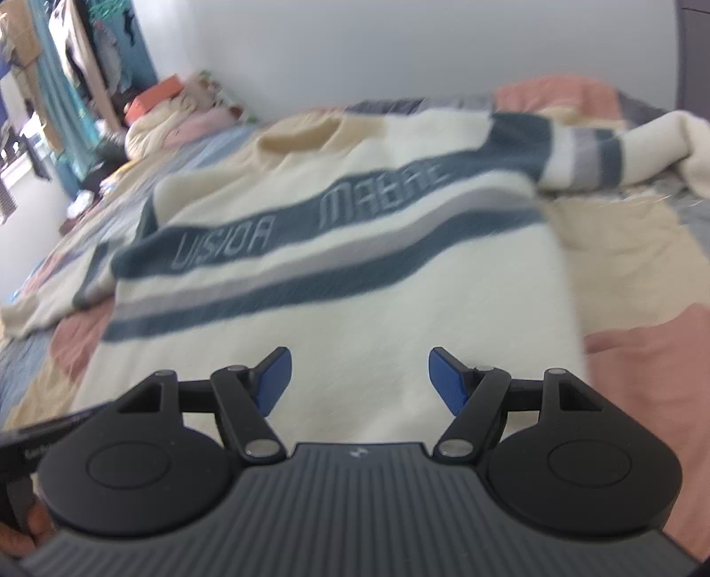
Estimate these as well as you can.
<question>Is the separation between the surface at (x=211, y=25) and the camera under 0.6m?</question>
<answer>No</answer>
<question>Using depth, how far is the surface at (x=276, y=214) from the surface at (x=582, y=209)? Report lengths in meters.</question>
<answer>0.340</answer>
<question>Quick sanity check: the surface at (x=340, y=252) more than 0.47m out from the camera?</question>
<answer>No</answer>
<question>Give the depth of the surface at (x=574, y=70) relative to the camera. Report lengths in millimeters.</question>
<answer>1078</answer>
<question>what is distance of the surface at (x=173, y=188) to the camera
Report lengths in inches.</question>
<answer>17.6</answer>
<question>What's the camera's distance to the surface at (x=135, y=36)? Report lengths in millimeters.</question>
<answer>1200</answer>
